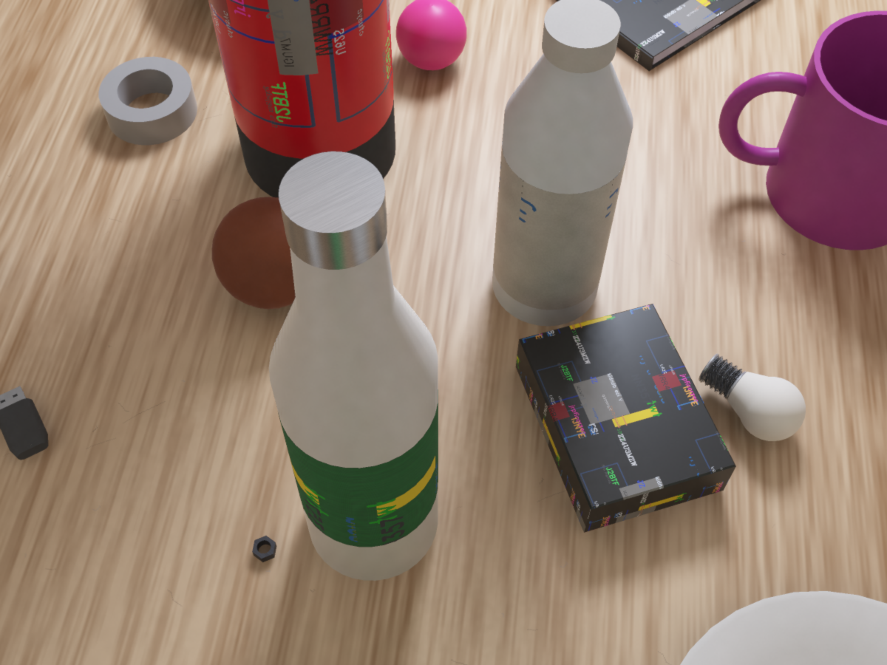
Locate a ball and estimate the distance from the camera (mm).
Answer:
(255,255), 515 mm

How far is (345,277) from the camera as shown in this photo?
312 millimetres

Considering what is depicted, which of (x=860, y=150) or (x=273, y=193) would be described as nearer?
(x=860, y=150)

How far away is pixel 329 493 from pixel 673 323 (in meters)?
0.230

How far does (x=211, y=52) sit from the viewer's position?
26.12 inches

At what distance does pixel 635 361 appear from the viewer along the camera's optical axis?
20.08 inches

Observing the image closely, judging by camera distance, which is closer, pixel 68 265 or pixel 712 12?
pixel 68 265

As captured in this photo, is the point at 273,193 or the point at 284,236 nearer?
the point at 284,236

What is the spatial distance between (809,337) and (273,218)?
279 millimetres

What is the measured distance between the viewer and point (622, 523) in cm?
49.4

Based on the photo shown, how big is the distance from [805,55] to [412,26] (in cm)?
24.6

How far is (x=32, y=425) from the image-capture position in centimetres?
51.2

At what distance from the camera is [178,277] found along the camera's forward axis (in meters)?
0.570

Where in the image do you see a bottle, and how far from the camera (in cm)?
(355, 376), 34.7 cm

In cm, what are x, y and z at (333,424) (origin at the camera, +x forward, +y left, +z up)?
(36.0, 3.7, -3.1)

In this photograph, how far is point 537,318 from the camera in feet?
1.800

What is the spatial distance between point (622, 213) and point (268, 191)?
0.198m

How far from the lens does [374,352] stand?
1.128ft

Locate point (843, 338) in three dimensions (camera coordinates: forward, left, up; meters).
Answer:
(0.551, -0.206, -0.003)
